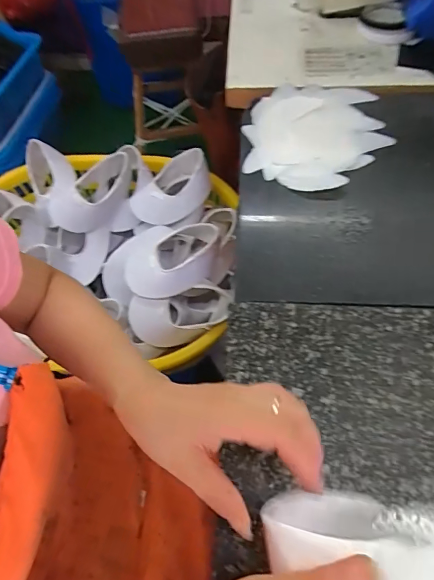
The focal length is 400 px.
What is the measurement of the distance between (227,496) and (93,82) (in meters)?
1.835

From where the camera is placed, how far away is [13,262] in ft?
1.084

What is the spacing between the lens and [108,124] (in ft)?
5.893

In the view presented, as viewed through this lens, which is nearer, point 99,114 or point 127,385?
point 127,385

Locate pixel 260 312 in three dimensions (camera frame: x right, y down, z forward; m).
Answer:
(0.048, 0.024, 0.428)

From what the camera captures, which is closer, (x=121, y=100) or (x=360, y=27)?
(x=360, y=27)

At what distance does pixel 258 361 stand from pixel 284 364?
2.6 centimetres

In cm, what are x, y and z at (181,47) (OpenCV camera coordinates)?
(-10.1, -70.0, 114.3)

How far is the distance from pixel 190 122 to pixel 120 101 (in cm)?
45.1

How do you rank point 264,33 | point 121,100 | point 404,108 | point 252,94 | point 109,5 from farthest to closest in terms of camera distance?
point 121,100 → point 109,5 → point 264,33 → point 252,94 → point 404,108

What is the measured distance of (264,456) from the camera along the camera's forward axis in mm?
353

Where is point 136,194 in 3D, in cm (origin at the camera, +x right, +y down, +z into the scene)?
(-15.9, -18.8, 78.2)

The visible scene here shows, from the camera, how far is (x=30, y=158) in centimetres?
80.5

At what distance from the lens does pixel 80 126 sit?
6.051 ft

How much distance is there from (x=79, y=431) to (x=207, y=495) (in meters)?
0.212

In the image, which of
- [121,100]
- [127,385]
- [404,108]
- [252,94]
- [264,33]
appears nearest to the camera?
[127,385]

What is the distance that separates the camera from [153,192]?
2.506 ft

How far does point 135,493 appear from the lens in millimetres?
449

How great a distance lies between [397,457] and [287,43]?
2.366ft

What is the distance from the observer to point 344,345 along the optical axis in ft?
1.314

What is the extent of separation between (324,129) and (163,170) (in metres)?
0.371

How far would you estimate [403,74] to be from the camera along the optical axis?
25.74 inches

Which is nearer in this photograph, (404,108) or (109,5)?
(404,108)
